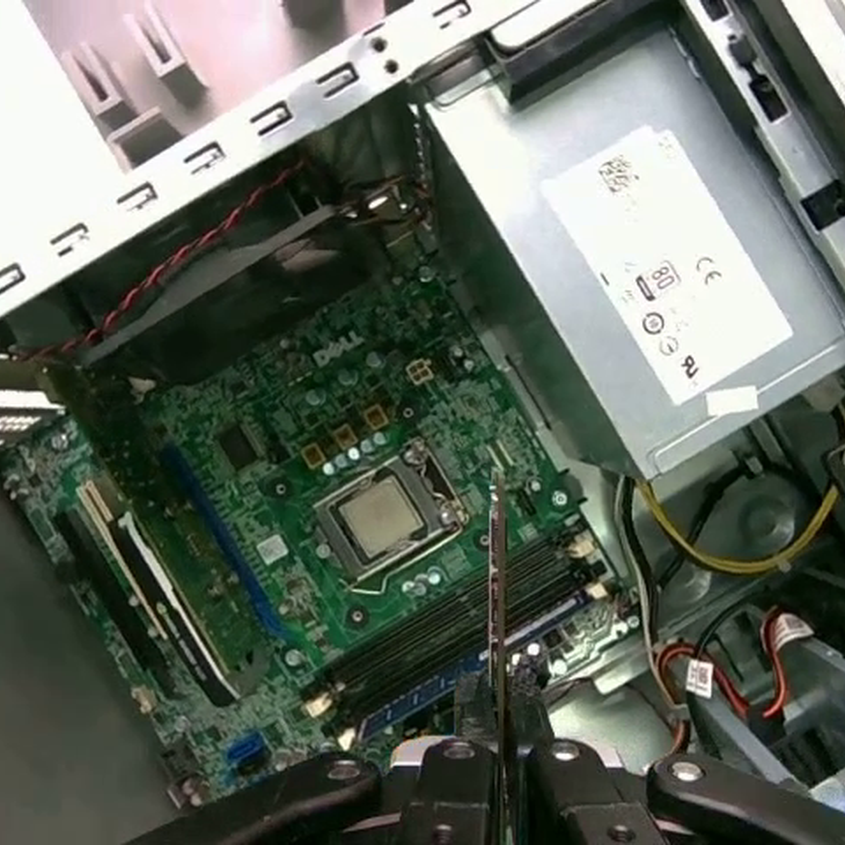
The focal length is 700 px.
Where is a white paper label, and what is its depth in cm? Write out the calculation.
Location: (668, 245)
Edge pixels: (600, 151), (734, 370)
Size in pixels = sqrt((734 - 600)**2 + (370 - 151)**2) = 257 px
True size ~ 7.8 cm
Depth = focal length * true size / size in pixels = 700 * 7.8 / 257 = 21.2 cm
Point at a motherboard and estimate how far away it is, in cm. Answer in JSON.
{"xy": [243, 442], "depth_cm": 35.0}
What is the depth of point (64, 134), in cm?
36.3
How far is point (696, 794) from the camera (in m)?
0.10
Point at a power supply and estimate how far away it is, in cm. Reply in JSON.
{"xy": [511, 194], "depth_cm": 21.1}
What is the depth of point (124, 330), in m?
0.21
